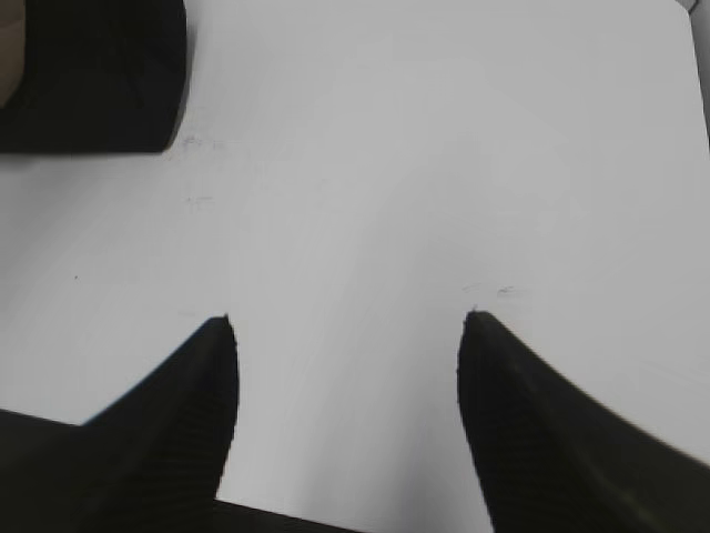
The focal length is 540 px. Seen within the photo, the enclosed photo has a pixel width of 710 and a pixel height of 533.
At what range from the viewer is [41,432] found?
0.359m

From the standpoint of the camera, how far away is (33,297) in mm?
400

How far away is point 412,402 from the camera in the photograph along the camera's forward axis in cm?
37.6

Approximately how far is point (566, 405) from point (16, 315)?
416 millimetres

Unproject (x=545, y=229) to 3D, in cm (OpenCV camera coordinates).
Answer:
(15.0, -1.4, 43.7)

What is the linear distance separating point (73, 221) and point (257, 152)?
153 mm

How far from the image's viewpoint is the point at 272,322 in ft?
1.298

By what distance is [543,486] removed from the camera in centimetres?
7.8

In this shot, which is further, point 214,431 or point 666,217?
point 666,217

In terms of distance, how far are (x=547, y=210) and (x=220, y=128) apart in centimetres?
28.5

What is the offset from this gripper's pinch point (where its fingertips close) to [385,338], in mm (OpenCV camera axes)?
(21, 41, 273)

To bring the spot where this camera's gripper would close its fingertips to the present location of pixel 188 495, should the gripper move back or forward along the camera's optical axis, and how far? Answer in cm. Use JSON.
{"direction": "back", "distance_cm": 3.4}

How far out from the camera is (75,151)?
0.451 meters

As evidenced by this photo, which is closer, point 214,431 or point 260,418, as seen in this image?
point 214,431

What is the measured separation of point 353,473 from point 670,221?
31.8cm

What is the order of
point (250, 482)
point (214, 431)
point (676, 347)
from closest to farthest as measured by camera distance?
point (214, 431)
point (250, 482)
point (676, 347)

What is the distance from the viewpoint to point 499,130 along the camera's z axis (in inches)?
18.79

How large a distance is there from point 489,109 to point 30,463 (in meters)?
0.472

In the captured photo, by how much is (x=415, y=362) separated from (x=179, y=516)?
316 millimetres

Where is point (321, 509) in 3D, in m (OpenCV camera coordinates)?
(-0.023, 0.167, 0.348)

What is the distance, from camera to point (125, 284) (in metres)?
0.405

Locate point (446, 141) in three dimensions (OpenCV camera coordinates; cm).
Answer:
(7.7, -9.0, 47.1)

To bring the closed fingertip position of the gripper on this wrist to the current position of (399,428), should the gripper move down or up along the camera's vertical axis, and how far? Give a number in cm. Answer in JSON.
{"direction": "down", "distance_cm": 9.7}

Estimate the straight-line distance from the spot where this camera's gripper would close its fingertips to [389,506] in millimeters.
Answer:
270

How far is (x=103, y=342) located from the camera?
1.266 ft

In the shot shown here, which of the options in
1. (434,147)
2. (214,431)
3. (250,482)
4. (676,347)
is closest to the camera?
(214,431)

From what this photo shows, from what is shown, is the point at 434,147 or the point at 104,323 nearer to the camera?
the point at 104,323
